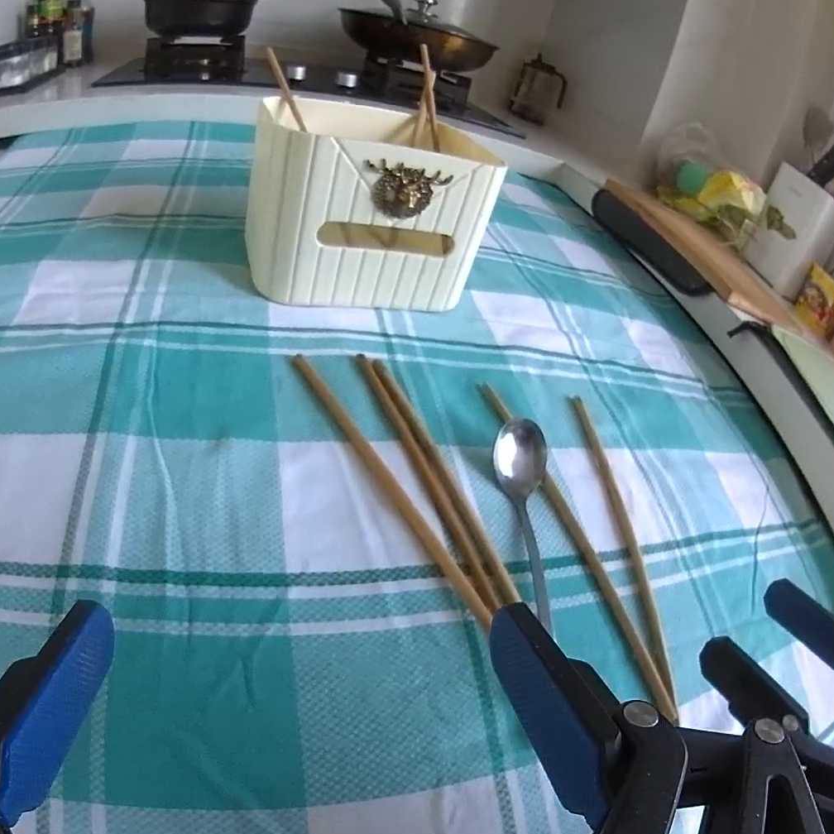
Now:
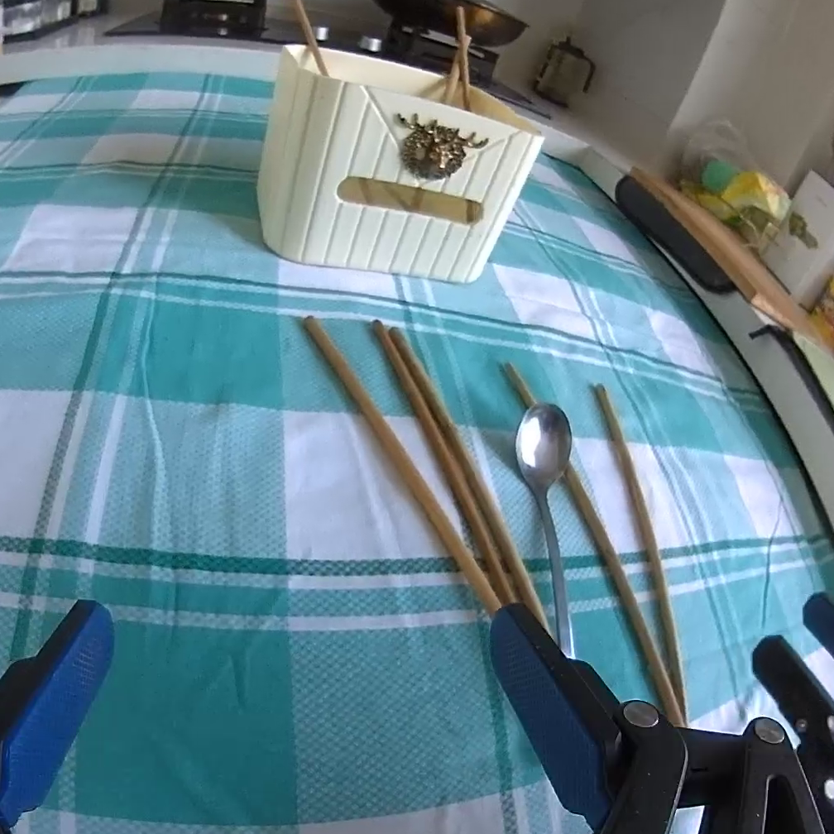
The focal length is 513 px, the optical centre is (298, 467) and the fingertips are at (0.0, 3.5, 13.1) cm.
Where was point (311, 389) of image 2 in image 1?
[302, 422]
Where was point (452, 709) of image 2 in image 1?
[443, 698]
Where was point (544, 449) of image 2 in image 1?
[521, 461]
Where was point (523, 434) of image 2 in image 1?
[500, 449]
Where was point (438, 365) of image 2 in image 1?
[419, 391]
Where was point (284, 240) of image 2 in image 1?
[272, 284]
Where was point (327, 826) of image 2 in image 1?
[332, 808]
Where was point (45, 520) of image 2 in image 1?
[69, 548]
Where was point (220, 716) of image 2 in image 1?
[232, 712]
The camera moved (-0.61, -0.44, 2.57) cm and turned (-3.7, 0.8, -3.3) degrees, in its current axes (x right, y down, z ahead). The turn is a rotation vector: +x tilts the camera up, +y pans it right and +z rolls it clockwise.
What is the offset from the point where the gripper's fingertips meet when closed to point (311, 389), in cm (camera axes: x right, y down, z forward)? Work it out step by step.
Same point in image 1: (302, 422)
Lens distortion: small
Without the rotation = (302, 422) rotated by (3.7, -0.8, 3.3) degrees = (298, 389)
Parallax in x = 298 − 311 = -13 px
Pixels from centre = 298 − 298 = 0 px
Depth = (focal length × move right − pixels from centre × move ahead) / parallax = (513 × (-0.61) − 0 × 2.57) / (-13) = (-312.93 − 0) / (-13) = -312.93 / (-13) = 24.1 cm
Right of the camera = (x − centre x) × depth / focal length = (311 − 298) × 24.1 / 513 = 0.6 cm
Down from the camera = (y − centre y) × depth / focal length = (389 − 467) × 24.1 / 513 = -3.7 cm
Offset = (right, down, depth) − fingertips = (0.6, -3.7, 24.1) − (0.0, 3.5, 13.1) = (0.6, -7.2, 11.0) cm
Between the fingers? no
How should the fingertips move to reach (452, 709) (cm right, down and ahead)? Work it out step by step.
Same point in image 1: (443, 698)
Lens distortion: significant, but it mostly cancels in the depth
Without the rotation = (443, 698) rotated by (3.7, -0.8, 3.3) degrees = (419, 666)
Parallax in y = 666 − 709 = -43 px
Pixels from centre = 666 − 467 = 199 px
Depth = (focal length × move down − pixels from centre × move ahead) / parallax = (513 × (-0.44) − 199 × 2.57) / (-43) = (-225.72 − 511.43) / (-43) = -737.15 / (-43) = 17.1 cm
Right of the camera ≈ 5.8 cm
Down from the camera ≈ 9.1 cm
Offset = (right, down, depth) − fingertips = (5.8, 9.1, 17.1) − (0.0, 3.5, 13.1) = (5.8, 5.6, 4.0) cm
Between the fingers? no
